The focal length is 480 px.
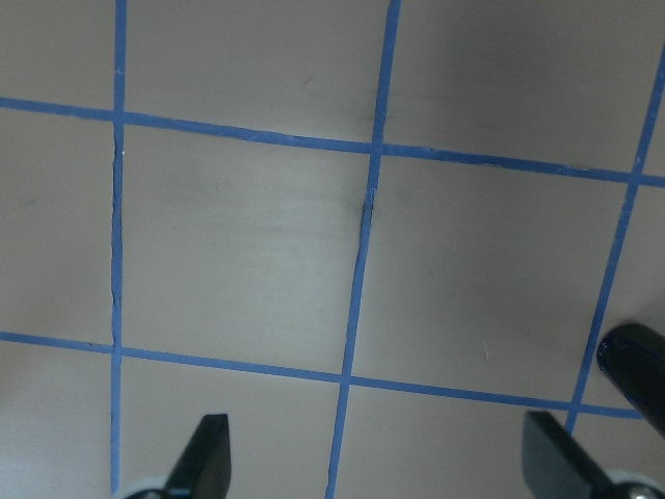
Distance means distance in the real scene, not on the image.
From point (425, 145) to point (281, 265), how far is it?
180 mm

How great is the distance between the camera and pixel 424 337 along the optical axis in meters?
0.49

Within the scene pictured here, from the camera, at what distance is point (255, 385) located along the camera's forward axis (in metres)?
0.51

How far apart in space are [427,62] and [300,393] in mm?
349

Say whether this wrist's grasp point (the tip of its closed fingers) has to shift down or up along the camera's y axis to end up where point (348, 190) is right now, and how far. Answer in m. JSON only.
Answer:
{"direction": "up", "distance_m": 0.113}

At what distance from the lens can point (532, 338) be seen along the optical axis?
484 mm

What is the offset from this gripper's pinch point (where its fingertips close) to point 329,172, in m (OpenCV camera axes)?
(-0.019, -0.131, 0.292)

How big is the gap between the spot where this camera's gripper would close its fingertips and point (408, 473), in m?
0.42

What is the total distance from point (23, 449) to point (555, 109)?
25.99 inches

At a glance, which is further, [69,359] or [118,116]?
[69,359]

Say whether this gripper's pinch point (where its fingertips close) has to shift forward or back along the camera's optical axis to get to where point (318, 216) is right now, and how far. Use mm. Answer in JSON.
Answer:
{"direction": "forward", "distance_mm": 302}

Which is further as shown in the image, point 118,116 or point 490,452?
point 490,452

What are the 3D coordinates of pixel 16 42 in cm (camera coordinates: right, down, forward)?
(-29.2, -18.8, 43.4)

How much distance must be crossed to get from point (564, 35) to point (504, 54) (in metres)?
0.05

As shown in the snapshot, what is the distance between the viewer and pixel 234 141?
44.9 centimetres

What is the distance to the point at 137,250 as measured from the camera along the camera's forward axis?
0.48 metres

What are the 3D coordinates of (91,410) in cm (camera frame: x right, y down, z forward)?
(-26.7, 17.6, 52.2)

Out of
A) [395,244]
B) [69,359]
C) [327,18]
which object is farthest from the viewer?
[69,359]

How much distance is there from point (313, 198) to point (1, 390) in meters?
0.40

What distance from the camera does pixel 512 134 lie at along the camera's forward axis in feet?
1.44

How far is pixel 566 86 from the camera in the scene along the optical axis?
1.402 feet

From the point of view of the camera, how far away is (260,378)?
50.5 cm

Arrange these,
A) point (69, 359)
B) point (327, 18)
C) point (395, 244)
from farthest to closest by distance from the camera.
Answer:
point (69, 359), point (395, 244), point (327, 18)

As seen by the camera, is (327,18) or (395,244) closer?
(327,18)

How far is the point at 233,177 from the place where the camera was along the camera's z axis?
0.46m

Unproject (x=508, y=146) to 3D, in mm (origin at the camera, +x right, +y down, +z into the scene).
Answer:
(157, -94, 441)

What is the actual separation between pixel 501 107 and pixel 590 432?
352mm
